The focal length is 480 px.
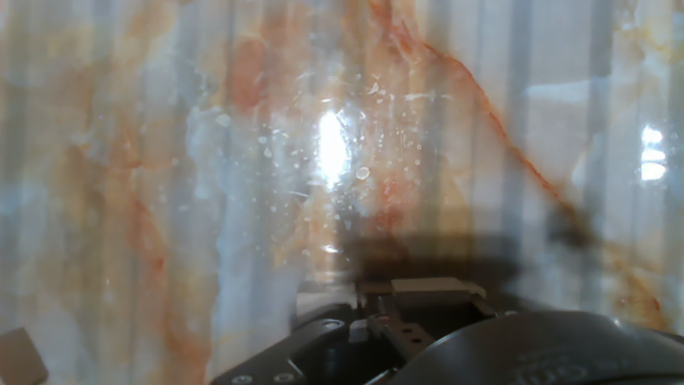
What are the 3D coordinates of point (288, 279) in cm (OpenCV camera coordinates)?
(-3.3, 4.7, 26.5)

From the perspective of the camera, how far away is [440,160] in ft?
0.872

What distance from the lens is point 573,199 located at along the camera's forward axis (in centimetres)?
26.7

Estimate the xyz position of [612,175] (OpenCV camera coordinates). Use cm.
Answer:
(14.6, -1.0, 26.8)

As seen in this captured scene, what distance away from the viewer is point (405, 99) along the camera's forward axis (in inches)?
10.46

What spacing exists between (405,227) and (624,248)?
0.122m

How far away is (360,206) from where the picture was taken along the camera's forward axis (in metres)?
0.265

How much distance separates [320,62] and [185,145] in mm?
87

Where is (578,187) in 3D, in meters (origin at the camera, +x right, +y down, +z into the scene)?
(0.127, -0.004, 0.267)

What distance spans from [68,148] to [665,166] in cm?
32.7

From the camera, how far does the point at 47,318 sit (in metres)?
0.263

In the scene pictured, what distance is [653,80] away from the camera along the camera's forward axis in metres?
0.268

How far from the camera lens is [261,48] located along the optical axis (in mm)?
265

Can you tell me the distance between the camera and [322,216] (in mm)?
265

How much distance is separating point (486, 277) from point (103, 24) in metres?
0.251

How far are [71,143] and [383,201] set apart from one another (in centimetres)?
17.2

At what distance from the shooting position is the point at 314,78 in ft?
0.870

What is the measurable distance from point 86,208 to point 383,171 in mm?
163
